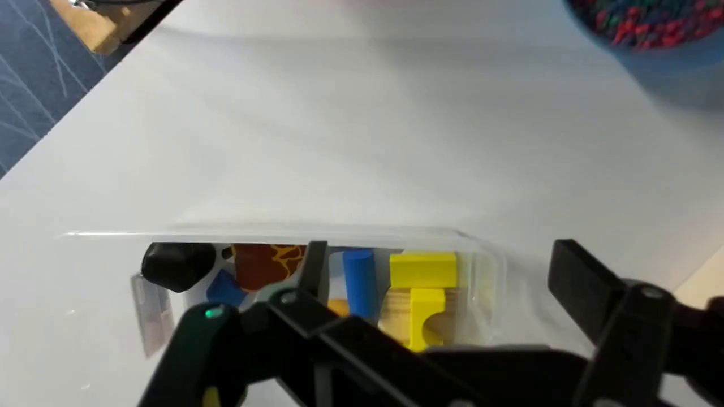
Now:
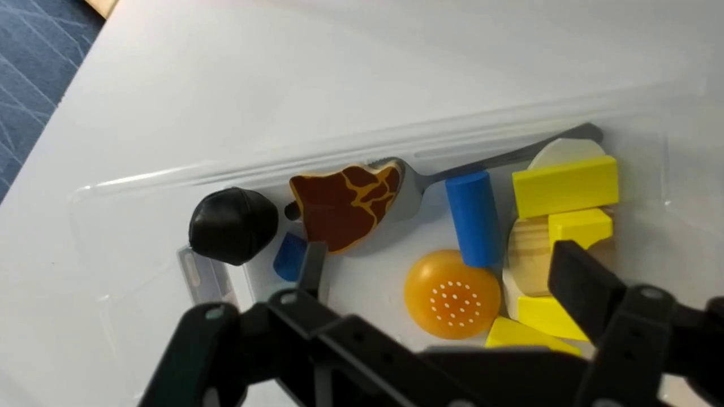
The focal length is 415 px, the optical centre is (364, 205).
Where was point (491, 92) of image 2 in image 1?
[385, 194]
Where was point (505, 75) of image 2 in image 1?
[396, 184]
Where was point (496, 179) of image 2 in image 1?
[378, 259]
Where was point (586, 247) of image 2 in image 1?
[427, 316]
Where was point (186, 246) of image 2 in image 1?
[138, 273]
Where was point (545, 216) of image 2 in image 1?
[409, 288]
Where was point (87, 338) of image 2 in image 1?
[33, 329]
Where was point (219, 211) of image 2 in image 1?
[169, 250]
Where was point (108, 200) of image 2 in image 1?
[74, 219]
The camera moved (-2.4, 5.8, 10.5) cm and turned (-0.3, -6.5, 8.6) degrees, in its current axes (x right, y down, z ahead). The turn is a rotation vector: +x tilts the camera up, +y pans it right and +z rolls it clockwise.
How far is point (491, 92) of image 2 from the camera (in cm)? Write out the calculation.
Same point in image 1: (385, 194)
Lens distortion: small
Without the rotation = (385, 194) rotated by (0.3, 6.5, -8.6) degrees = (430, 185)
Disparity in y = 185 - 92 = 93 px
Pixels from centre = 185 - 205 = -20 px
Depth = (focal length * move down - pixels from centre * move ahead) / disparity = (415 * 5.8 - (-20) * 10.5) / 93 = (2407 - (-210)) / 93 = 2617 / 93 = 28.1 cm
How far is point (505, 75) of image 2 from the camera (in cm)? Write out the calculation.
Same point in image 1: (396, 184)
Lens distortion: small
Without the rotation = (396, 184) rotated by (0.3, 6.5, -8.6) degrees = (440, 173)
Disparity in y = 173 - 75 = 98 px
Pixels from centre = 173 - 205 = -32 px
Depth = (focal length * move down - pixels from centre * move ahead) / disparity = (415 * 5.8 - (-32) * 10.5) / 98 = (2407 - (-336)) / 98 = 2743 / 98 = 28.0 cm
